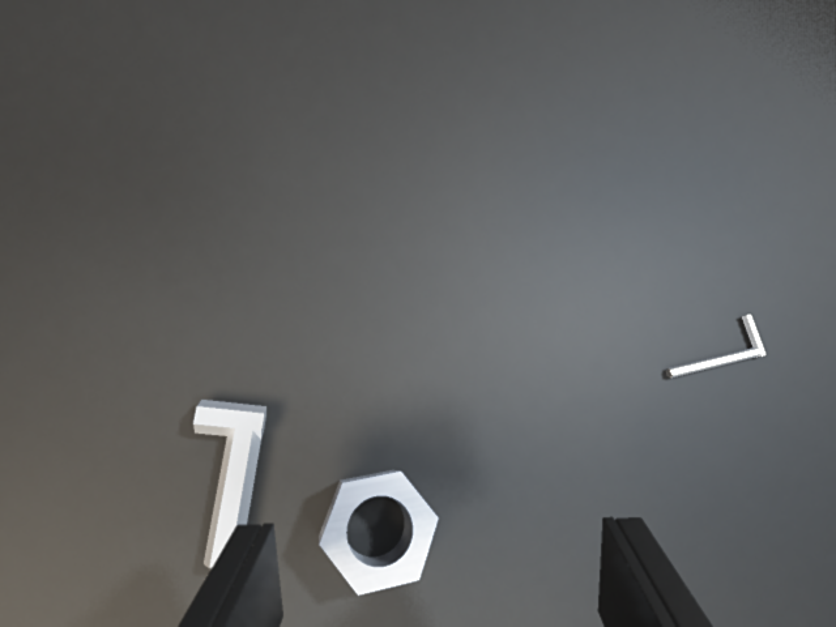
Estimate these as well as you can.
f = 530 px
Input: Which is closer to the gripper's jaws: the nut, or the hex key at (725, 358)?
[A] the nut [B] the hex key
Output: A
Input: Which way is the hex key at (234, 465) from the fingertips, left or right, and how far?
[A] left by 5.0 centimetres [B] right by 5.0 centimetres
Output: A
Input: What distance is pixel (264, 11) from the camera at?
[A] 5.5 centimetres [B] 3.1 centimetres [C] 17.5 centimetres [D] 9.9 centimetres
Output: C
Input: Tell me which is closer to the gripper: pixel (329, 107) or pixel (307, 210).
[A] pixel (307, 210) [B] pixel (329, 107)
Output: A
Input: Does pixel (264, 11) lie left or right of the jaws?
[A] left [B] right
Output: A
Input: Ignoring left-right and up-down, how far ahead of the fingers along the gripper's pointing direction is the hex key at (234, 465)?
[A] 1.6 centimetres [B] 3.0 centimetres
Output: B
